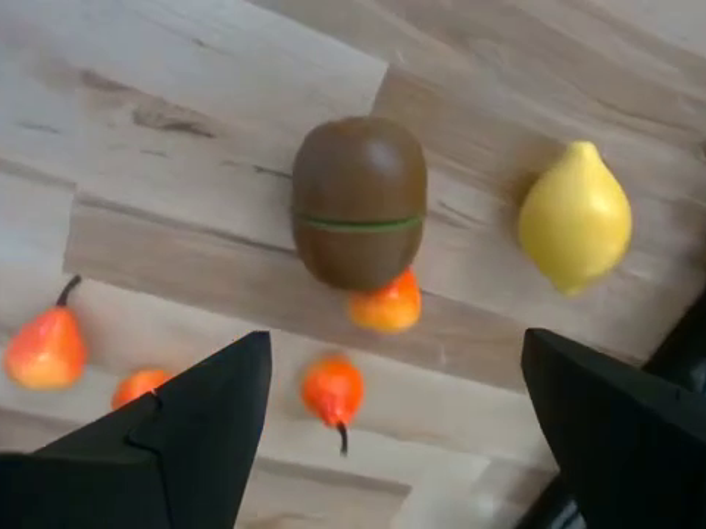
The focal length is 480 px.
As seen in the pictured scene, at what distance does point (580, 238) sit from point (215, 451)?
165 mm

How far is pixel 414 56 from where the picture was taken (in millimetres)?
185

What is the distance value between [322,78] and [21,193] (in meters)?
0.131

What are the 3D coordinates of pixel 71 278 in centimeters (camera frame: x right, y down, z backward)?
(-12.6, 0.6, -21.4)

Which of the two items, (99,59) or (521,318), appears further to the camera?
(521,318)

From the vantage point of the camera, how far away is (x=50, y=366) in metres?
0.202

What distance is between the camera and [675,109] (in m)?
0.204

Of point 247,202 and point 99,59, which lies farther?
point 247,202

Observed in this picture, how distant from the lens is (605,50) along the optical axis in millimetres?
190

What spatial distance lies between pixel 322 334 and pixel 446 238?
0.255 ft

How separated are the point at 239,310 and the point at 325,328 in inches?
1.71

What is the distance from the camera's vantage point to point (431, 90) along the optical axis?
0.191 metres

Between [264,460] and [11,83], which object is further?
[264,460]

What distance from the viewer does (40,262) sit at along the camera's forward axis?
0.209 m

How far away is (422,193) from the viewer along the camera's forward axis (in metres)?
0.178

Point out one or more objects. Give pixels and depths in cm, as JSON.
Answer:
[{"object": "small orange fruit", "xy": [386, 306], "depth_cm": 20.4}, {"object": "lemon", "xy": [575, 216], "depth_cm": 18.7}, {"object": "kiwi", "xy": [361, 202], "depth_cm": 16.9}]

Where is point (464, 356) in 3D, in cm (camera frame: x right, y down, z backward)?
(6.0, 5.0, -25.7)

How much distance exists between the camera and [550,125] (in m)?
0.203
